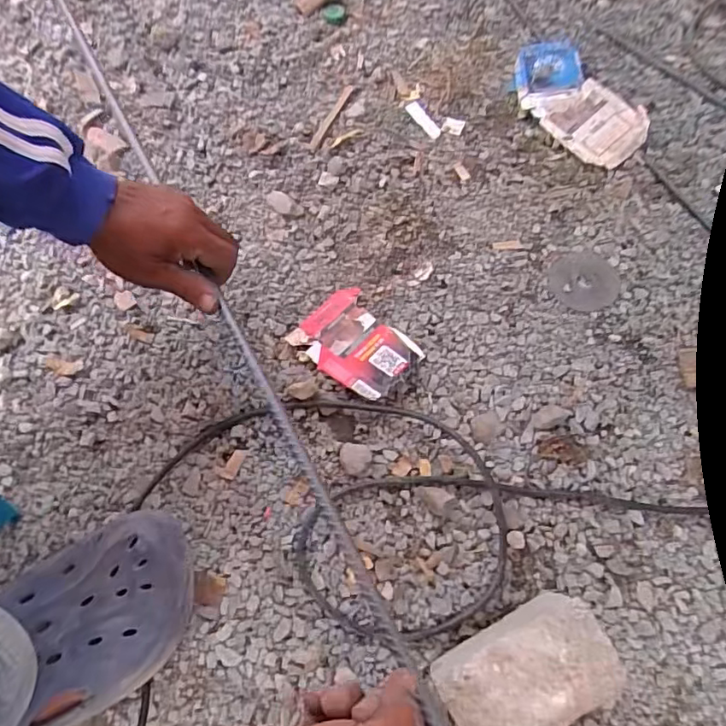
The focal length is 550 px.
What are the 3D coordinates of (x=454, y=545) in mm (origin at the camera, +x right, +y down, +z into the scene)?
(74, 147, 445)

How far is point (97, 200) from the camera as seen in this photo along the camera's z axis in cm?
38.9

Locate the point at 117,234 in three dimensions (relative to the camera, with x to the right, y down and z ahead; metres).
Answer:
(-0.177, -0.093, 0.398)

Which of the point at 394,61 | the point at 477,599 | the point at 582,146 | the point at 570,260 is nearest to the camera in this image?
the point at 477,599

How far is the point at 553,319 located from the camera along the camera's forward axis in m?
0.531

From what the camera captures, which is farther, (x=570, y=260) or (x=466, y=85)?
(x=466, y=85)

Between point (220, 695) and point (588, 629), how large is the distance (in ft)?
0.887

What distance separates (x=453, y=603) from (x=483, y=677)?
0.258 ft

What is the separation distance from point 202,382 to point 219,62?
43.1cm

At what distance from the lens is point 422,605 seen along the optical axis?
1.373 feet

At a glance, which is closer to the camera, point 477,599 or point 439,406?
point 477,599

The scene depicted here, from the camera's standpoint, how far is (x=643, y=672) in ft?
1.326

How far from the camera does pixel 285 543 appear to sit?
454mm

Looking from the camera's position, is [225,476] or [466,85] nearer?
[225,476]

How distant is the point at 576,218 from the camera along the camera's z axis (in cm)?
58.2

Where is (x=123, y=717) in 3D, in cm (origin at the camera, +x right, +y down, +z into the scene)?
(-17.8, 26.3, 41.0)

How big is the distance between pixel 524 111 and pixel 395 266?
0.878 feet

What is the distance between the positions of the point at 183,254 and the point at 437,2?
56.6cm

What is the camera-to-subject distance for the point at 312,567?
44.5cm

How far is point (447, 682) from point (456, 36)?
0.729 metres

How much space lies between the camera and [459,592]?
16.72 inches

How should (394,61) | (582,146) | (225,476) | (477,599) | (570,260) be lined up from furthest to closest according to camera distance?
(394,61) > (582,146) > (570,260) > (225,476) > (477,599)

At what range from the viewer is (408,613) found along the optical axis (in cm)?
41.9
